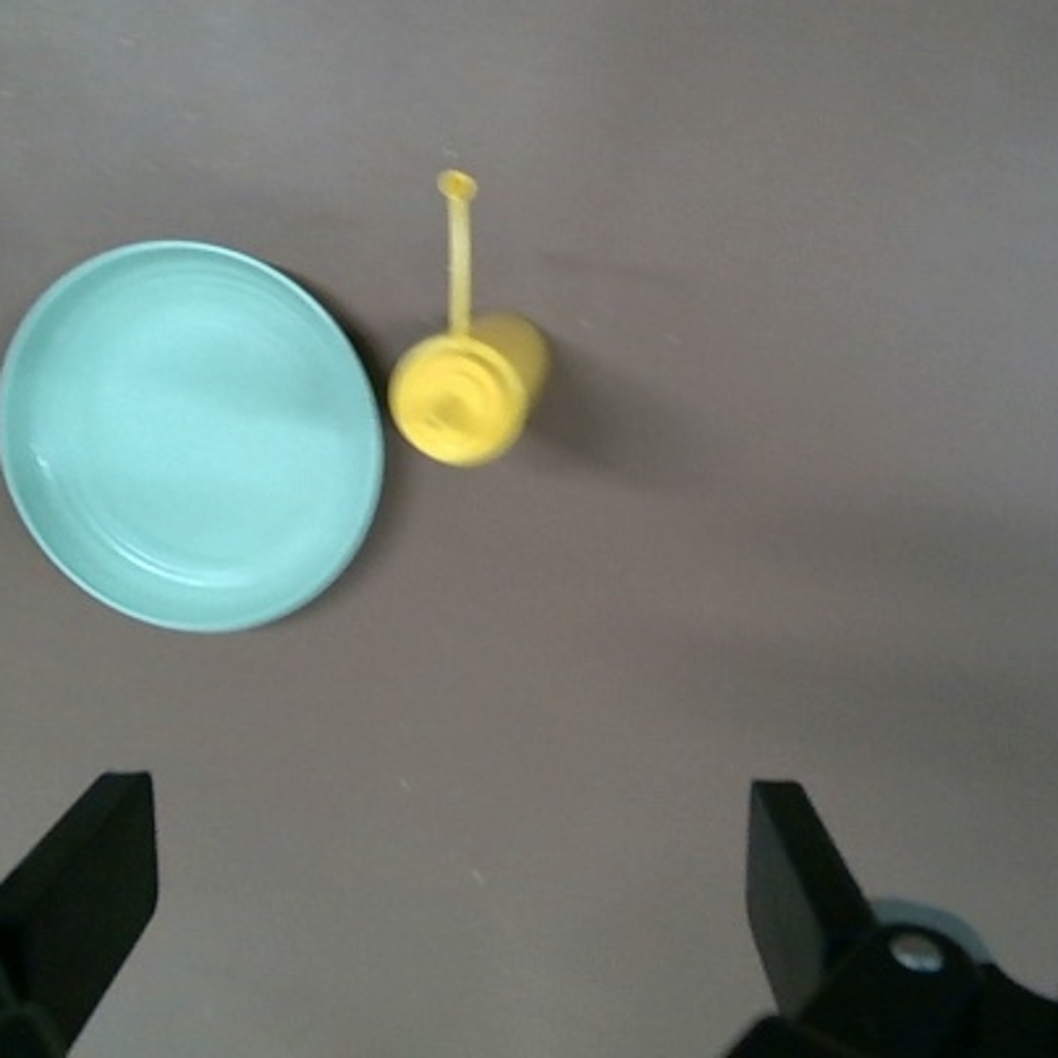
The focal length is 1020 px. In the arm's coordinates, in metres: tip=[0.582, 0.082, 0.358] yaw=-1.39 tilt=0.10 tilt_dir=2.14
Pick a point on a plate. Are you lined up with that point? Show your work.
Plate: pixel (187, 409)
Spot straight below the gripper: (563, 443)
Gap right in the picture: about -0.194 m
Gap up in the picture: about 0.019 m
Picture right, in the arm's axes = (cos(yaw), sin(yaw)) = (cos(-1.39), sin(-1.39)) = (0.180, -0.984)
Picture up, in the arm's axes = (-sin(yaw), cos(yaw)) = (0.984, 0.180)
Move = gap right * picture right + gap up * picture up = -0.194 * (0.180, -0.984) + 0.019 * (0.984, 0.180) = (-0.016, 0.194) m
New position = tip + move = (0.582, 0.082) + (-0.016, 0.194) = (0.566, 0.276) m
Length of the move = sqrt((-0.016)^2 + 0.194^2) = 0.195 m
Lined up (within 0.02 m)? 0.195 >= 0.02, so no
